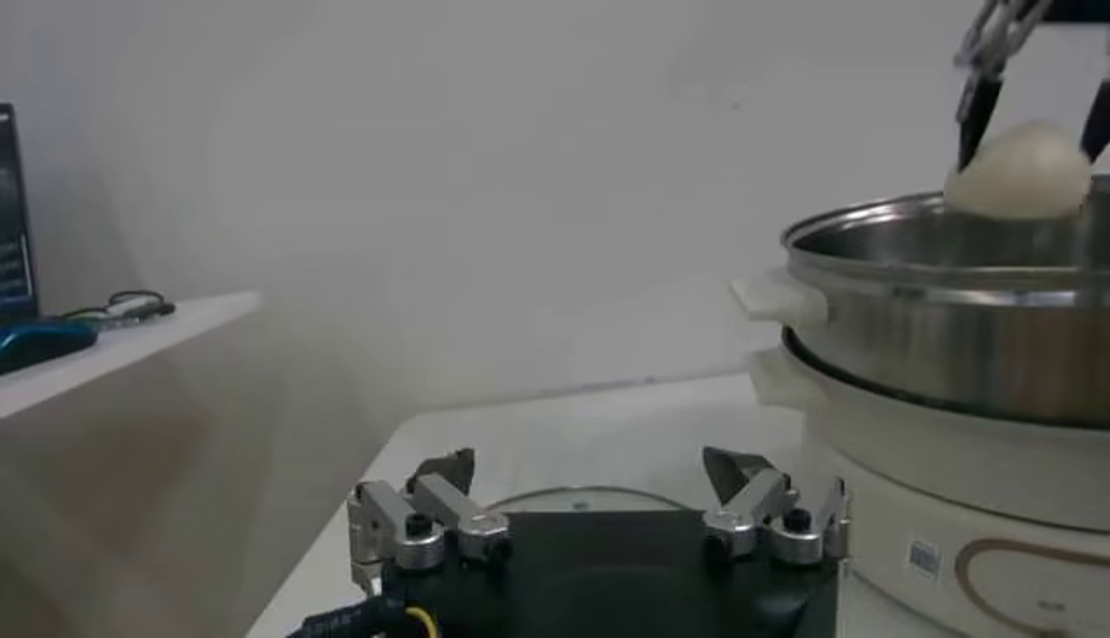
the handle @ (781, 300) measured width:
0.051 metres
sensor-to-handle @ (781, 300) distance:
0.341 metres
